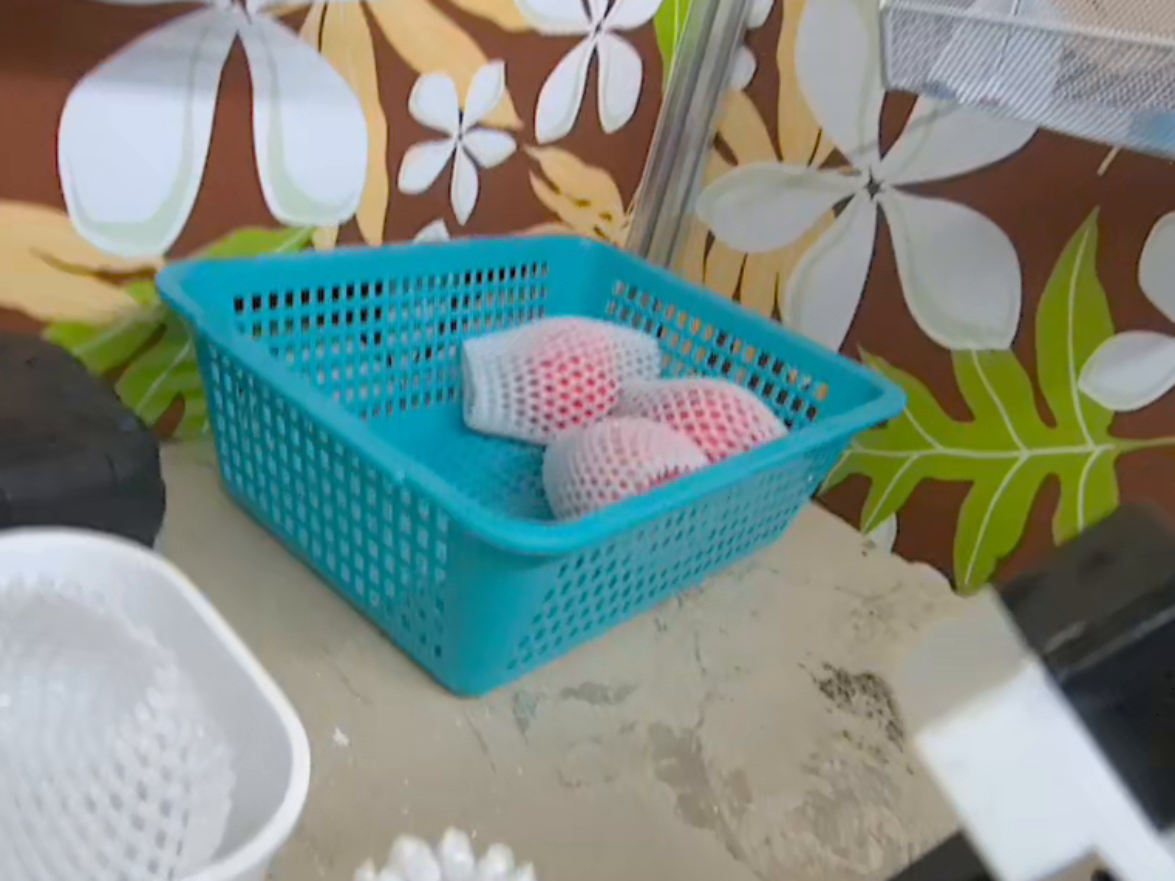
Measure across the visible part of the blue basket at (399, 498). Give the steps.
True span ≈ 31.1 cm
Edges: (228, 484), (849, 441)
Span in pixels = sqrt((849 - 228)^2 + (484 - 441)^2) = 622 px
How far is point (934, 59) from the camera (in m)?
0.531
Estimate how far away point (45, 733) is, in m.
0.234
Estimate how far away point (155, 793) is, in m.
0.246
